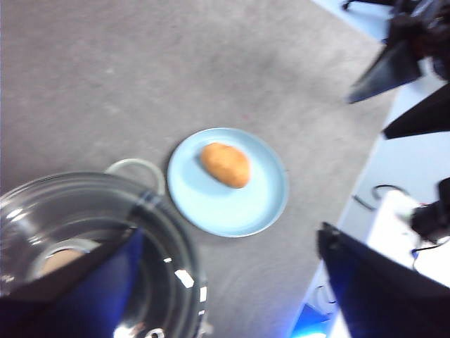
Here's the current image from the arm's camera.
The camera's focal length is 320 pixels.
Could you estimate how far the plate seen at (225, 204) is from the fingertips of the gripper in mm?
392 millimeters.
